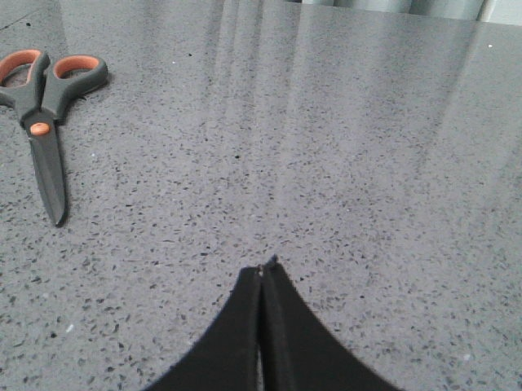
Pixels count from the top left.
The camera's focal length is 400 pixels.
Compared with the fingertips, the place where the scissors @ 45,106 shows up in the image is higher.
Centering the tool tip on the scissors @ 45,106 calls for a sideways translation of 13.6 cm to the left.
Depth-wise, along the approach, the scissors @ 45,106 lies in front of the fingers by 15.8 cm.
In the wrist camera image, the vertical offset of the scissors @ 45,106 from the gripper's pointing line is 3.0 cm up.
